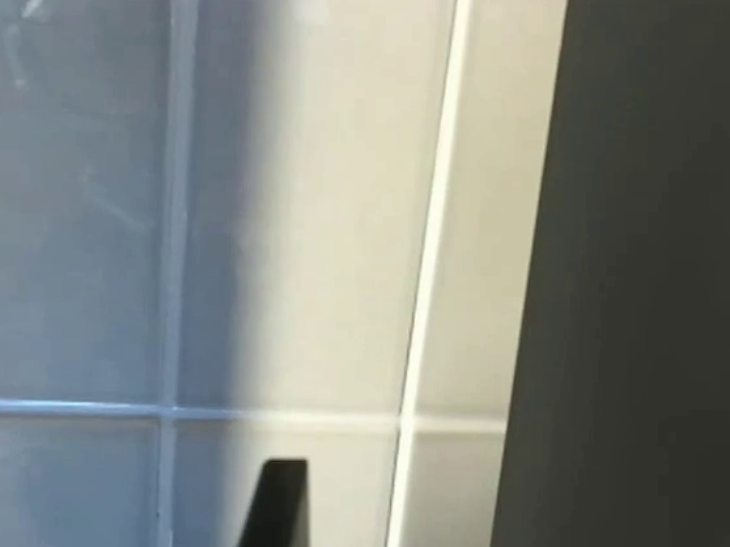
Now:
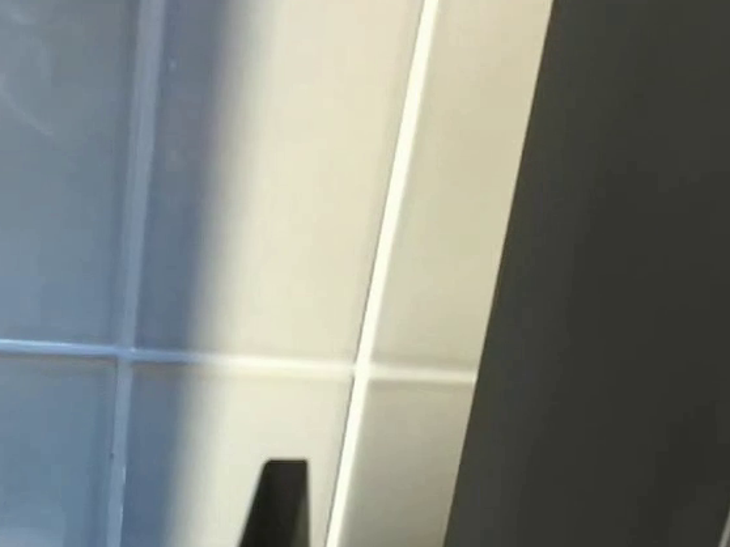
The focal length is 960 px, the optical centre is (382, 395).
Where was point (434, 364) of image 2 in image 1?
[480, 414]
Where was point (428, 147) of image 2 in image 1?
[464, 193]
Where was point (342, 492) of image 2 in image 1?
[393, 545]
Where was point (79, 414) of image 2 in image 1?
[124, 474]
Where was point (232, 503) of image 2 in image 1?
out of view
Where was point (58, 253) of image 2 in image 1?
[99, 315]
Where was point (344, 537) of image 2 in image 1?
out of view
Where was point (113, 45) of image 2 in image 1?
[145, 110]
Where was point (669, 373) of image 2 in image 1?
[690, 400]
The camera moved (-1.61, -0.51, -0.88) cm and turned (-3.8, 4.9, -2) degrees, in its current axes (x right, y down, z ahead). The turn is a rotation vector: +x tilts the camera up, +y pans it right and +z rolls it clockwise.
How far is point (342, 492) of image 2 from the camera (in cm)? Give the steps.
Same point in image 1: (393, 545)
Lens distortion: small
Corrected for the turn = (393, 545) rotated by (3.8, -4.9, 2) degrees = (307, 480)
Parallax in x = 307 − 342 = -35 px
Pixels from centre = 307 − 382 = -75 px
Depth = (focal length × move right − pixels from centre × move ahead) / parallax = (960 × (-1.61) − (-75) × (-0.88)) / (-35) = (-1545.6 − 66) / (-35) = -1611.6 / (-35) = 46.0 cm
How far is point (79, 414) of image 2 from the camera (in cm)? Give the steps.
Same point in image 1: (124, 474)
Lens distortion: small
Corrected for the turn = (124, 474) rotated by (3.8, -4.9, 2) degrees = (33, 401)
Parallax in x = 33 − 79 = -46 px
Pixels from centre = 33 − 382 = -349 px
Depth = (focal length × move right − pixels from centre × move ahead) / parallax = (960 × (-1.61) − (-349) × (-0.88)) / (-46) = (-1545.6 − 307.12) / (-46) = -1852.72 / (-46) = 40.3 cm
